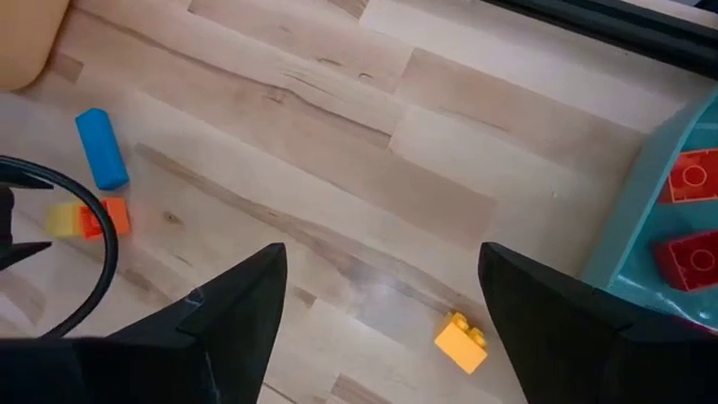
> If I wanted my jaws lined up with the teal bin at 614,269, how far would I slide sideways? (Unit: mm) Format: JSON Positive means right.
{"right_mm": 127}
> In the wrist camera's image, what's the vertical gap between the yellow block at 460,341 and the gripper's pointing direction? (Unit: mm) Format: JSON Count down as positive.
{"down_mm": 121}
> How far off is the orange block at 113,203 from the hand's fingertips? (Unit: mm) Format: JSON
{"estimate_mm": 321}
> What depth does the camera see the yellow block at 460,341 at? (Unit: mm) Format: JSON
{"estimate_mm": 246}
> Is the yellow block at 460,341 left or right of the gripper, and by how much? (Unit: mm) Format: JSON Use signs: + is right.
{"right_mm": 59}
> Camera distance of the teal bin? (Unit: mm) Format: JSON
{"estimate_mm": 194}
